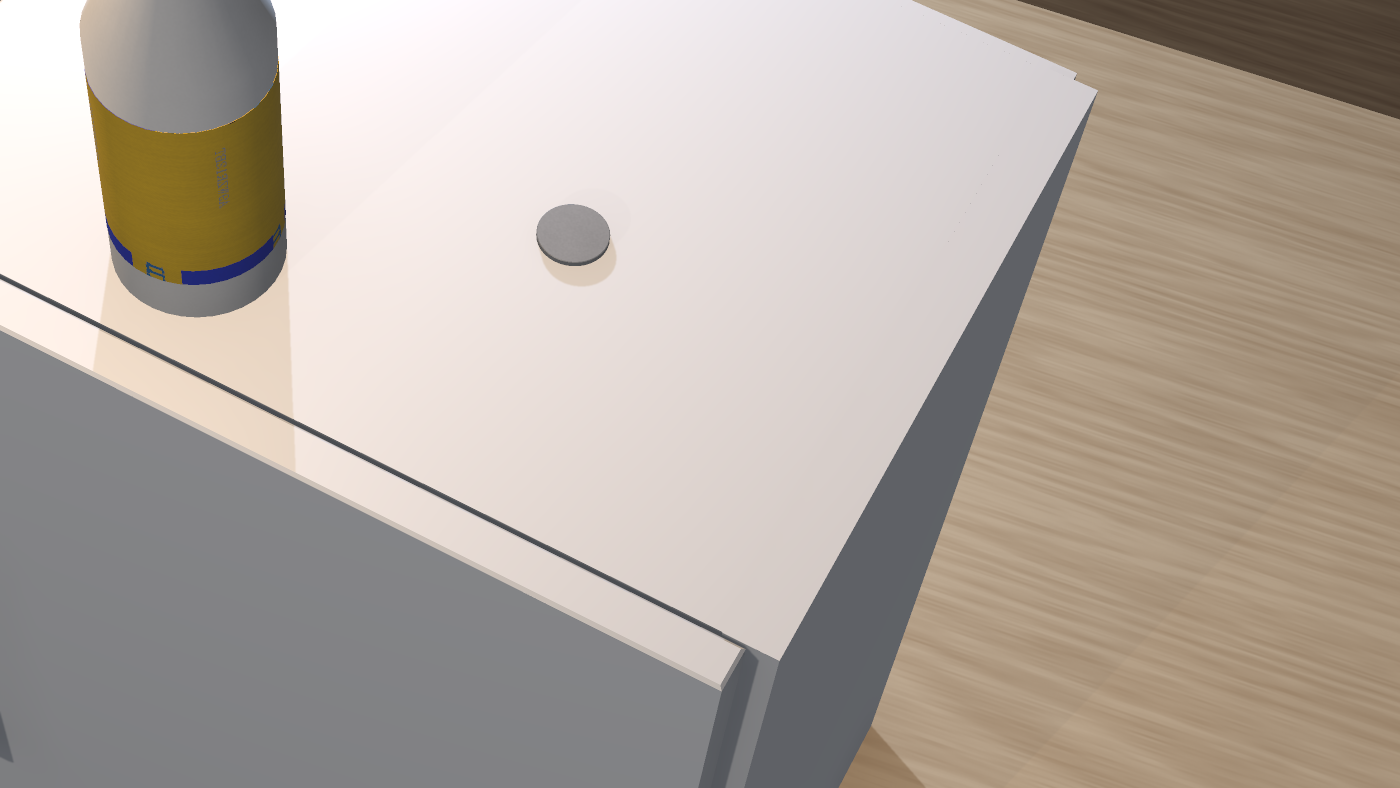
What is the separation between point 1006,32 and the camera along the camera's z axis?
4.494 feet

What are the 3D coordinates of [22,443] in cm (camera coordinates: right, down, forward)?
(-19.5, 1.4, 73.2)

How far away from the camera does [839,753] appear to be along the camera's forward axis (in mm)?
1016

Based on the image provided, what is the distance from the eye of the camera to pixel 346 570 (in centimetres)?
69.5

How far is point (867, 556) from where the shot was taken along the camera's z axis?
29.52 inches

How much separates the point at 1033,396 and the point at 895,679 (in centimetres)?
17.5

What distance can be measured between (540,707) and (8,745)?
313 mm

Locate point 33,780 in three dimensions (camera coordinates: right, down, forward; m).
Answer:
(-0.248, 0.144, 0.947)

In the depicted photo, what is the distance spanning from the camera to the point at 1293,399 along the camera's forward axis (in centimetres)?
125.2

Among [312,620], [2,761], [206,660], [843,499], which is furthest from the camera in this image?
[2,761]

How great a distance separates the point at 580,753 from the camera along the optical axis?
0.712 meters

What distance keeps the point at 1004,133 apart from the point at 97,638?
0.329 m

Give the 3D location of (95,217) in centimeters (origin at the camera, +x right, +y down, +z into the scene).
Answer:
(-16.8, -4.9, 70.8)

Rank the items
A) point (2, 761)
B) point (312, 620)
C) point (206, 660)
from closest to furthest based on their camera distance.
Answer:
point (312, 620) < point (206, 660) < point (2, 761)

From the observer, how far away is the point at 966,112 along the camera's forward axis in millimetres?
763

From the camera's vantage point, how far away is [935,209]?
29.18 inches

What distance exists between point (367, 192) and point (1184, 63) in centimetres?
74.9

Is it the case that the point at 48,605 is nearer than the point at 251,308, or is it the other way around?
the point at 251,308

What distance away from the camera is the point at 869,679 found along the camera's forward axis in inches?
38.88

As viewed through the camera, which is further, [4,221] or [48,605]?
[48,605]

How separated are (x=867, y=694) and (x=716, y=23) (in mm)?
341

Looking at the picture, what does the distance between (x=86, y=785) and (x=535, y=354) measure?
0.326 meters
